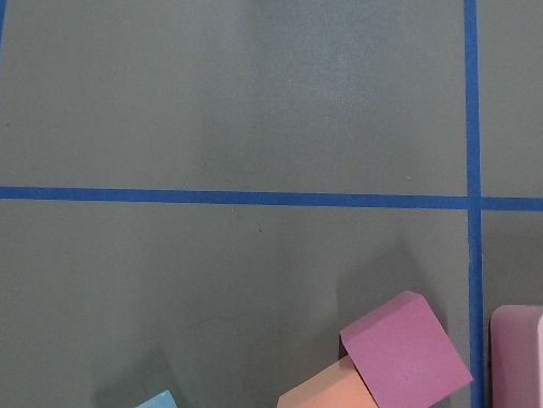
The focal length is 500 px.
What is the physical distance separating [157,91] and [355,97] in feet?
0.540

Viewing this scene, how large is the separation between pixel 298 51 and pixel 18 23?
0.245 m

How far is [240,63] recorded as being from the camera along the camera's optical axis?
41.0 cm

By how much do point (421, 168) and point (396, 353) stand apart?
14.9 cm

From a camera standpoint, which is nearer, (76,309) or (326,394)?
(326,394)

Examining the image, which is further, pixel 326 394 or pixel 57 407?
pixel 57 407

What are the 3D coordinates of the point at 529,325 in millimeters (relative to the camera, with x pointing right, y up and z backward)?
(153, -72, -292)

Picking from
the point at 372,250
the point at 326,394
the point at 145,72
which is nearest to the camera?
the point at 326,394

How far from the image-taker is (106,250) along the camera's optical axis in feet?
1.316

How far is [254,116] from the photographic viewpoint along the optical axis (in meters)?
0.404

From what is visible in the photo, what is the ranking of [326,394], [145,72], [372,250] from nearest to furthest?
[326,394]
[372,250]
[145,72]

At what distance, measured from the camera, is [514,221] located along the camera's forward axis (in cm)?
38.0

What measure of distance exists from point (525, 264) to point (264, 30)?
0.919ft

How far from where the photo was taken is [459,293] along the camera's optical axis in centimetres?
37.7

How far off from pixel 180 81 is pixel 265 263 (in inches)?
6.57

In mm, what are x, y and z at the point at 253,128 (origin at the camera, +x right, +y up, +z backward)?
(-14, 62, -403)

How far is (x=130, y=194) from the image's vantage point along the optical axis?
1.327 ft

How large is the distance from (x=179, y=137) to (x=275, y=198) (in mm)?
93

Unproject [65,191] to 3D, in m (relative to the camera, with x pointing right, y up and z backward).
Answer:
(-0.168, 0.010, -0.409)

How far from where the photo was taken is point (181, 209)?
0.400 meters

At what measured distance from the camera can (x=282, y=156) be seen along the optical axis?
15.70 inches

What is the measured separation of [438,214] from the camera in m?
0.385

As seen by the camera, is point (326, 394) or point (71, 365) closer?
point (326, 394)
